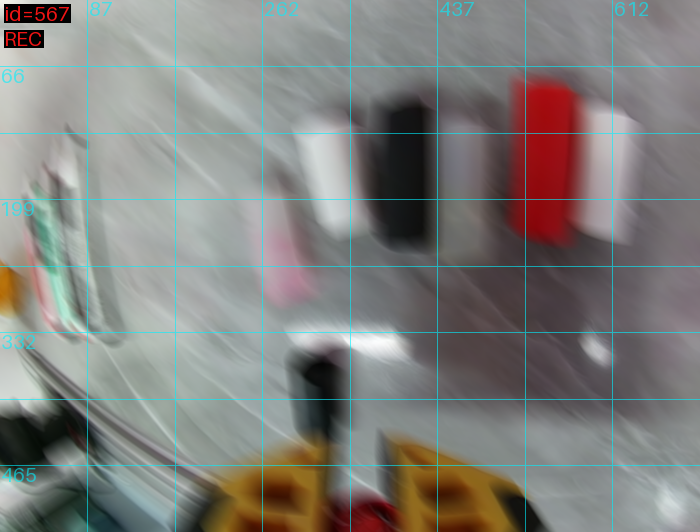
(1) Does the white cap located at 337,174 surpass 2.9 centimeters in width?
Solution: no
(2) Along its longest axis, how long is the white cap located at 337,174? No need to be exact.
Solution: 3 centimeters
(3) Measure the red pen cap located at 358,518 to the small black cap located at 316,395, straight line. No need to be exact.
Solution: 6 centimeters
